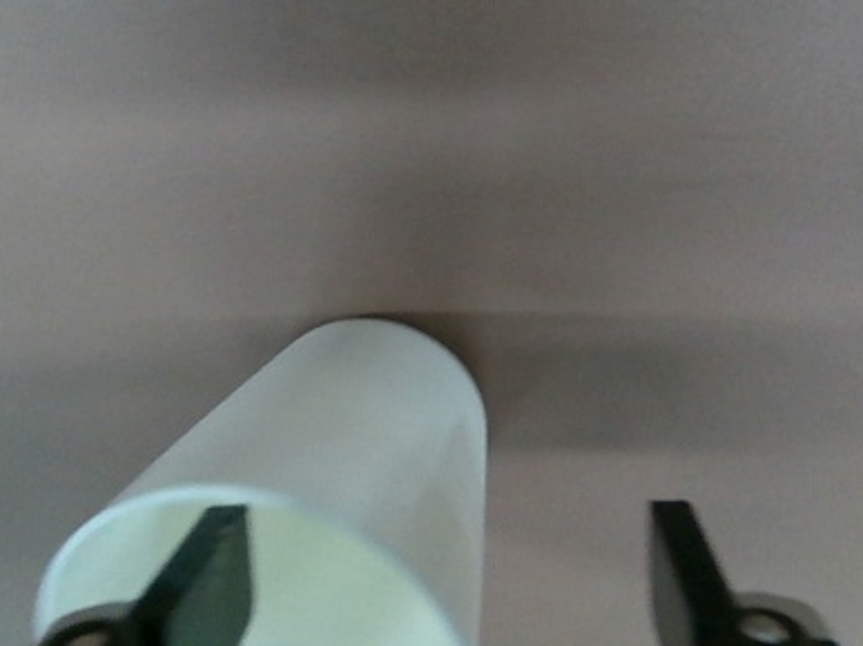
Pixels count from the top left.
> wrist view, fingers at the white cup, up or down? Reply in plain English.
Needs to go up.
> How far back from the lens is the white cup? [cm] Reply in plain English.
15.3 centimeters or so.
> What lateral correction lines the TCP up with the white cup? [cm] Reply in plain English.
It comes to 1.7 centimeters left.
